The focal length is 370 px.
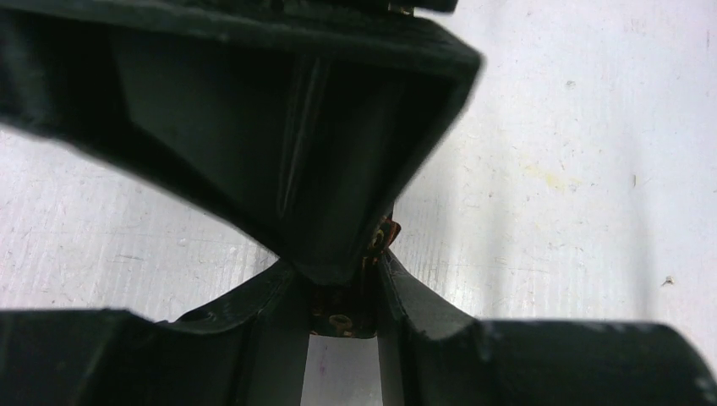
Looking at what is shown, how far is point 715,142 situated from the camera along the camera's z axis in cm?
18.8

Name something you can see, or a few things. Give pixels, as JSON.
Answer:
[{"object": "tie", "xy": [339, 319]}]

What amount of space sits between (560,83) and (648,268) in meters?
0.100

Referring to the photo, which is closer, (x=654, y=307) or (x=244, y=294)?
(x=244, y=294)

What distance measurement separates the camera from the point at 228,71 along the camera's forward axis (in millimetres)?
61

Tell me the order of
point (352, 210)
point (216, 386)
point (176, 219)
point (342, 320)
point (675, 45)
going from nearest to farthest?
point (216, 386), point (352, 210), point (342, 320), point (176, 219), point (675, 45)

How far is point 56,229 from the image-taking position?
14.7 cm

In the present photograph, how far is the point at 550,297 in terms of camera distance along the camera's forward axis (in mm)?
165

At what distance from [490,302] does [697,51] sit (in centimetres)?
18.1

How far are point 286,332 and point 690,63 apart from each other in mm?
247

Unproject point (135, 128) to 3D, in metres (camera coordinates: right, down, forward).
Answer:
(-0.038, -0.014, 0.063)

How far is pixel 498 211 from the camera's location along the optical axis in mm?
169

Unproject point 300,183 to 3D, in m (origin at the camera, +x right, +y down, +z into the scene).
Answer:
(-0.012, -0.005, 0.077)

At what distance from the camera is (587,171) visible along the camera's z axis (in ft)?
0.582

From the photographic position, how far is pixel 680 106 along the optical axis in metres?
0.189

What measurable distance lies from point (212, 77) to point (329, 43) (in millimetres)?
24

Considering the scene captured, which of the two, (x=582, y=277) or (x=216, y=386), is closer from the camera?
(x=216, y=386)

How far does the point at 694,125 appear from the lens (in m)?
0.188
